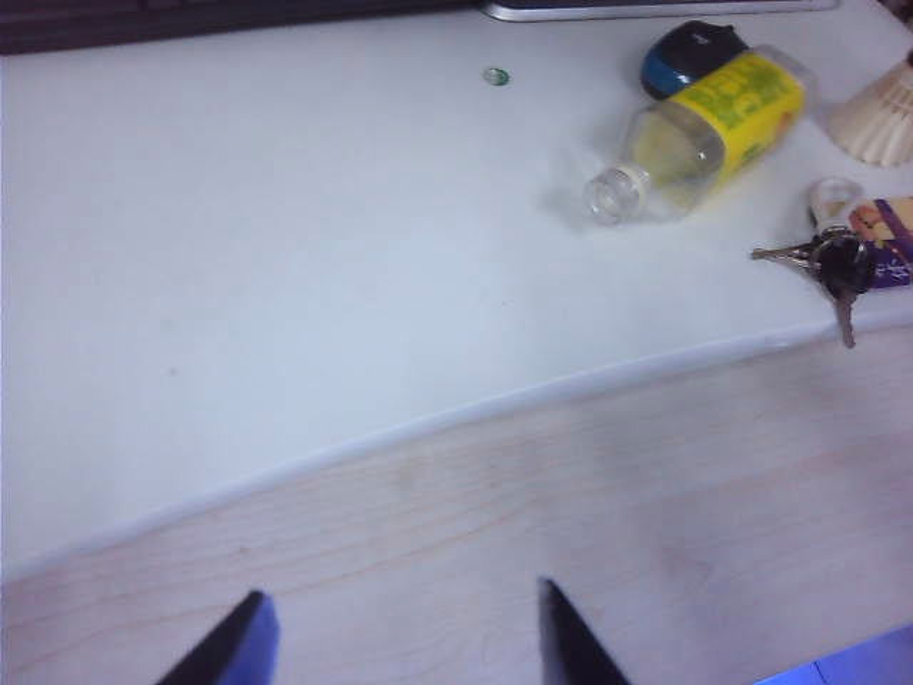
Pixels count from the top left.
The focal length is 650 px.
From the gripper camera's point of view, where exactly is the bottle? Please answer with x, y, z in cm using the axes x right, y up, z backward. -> [12.5, 11.4, -36.3]
